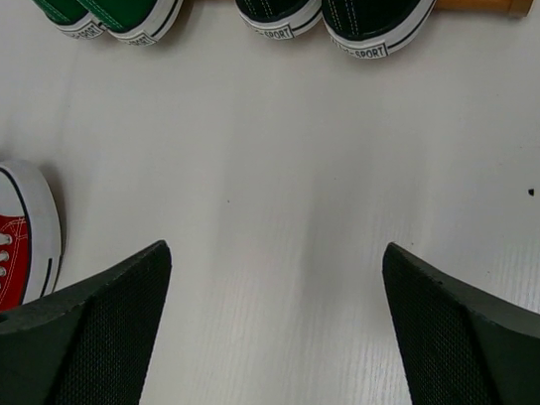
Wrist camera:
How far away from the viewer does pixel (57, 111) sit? Roughly 40.0 cm.
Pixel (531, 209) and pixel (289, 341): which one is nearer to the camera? Pixel (531, 209) is the nearer one.
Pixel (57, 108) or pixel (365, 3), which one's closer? pixel (365, 3)
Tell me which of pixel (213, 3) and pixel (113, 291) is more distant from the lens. Pixel (213, 3) is the farther one.
